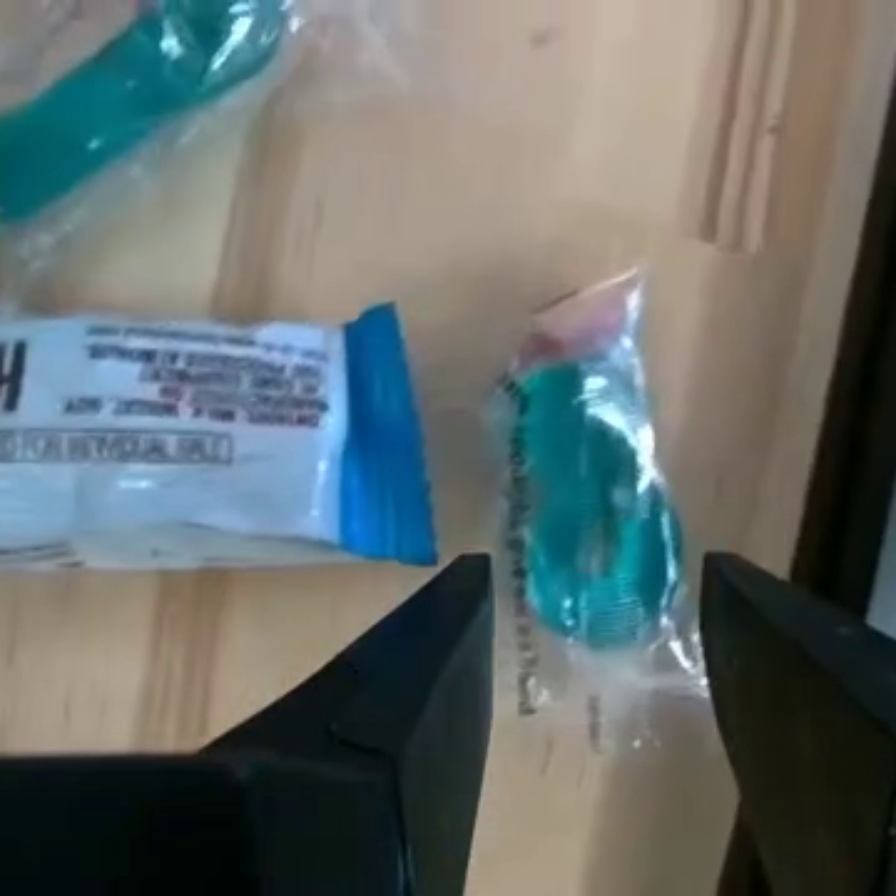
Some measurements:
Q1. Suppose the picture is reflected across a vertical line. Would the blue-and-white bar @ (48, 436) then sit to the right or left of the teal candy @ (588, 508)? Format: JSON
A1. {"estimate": "right"}

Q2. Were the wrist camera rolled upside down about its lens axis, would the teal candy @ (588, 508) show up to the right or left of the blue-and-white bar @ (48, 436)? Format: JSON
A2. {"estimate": "left"}

